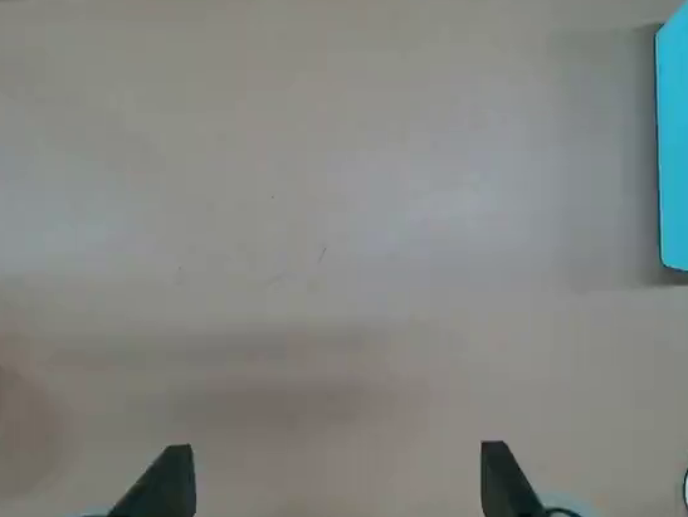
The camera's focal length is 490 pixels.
lens-to-pixel (220, 180) distance - 65.1 cm
farther item, pixel (174, 506) vs pixel (667, 120) - pixel (667, 120)
pixel (513, 472)/pixel (635, 135) farther from lens - pixel (635, 135)
measured distance pixel (67, 130) to pixel (667, 120) - 76.7 cm
sensor-to-pixel (67, 130) distance - 66.9 cm
